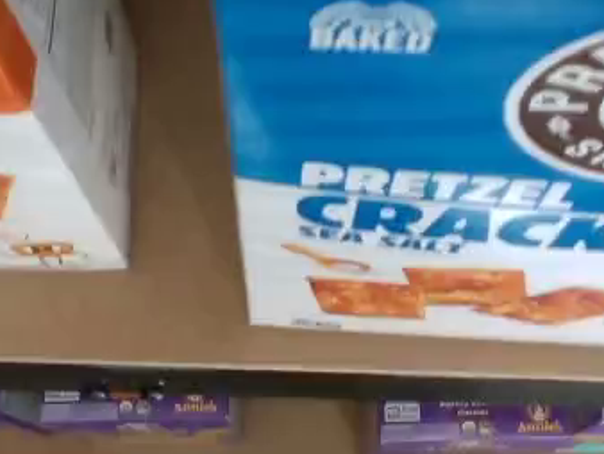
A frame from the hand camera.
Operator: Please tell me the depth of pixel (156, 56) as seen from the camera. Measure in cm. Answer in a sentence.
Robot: In camera coordinates, pixel (156, 56) has a depth of 35.2 centimeters.
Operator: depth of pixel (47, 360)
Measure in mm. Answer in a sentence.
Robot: The estimated depth of pixel (47, 360) from the camera is 328 millimeters.
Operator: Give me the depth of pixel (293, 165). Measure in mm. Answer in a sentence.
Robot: Looking through the camera, pixel (293, 165) is about 192 millimeters away.
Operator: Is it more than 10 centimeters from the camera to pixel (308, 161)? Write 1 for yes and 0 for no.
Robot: 1
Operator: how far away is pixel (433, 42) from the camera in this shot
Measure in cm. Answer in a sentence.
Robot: In this image, the depth of pixel (433, 42) is roughly 14.6 centimeters.
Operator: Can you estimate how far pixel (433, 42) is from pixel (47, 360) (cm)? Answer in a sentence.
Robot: Between pixel (47, 360) and pixel (433, 42), the distance is 21.6 centimeters.
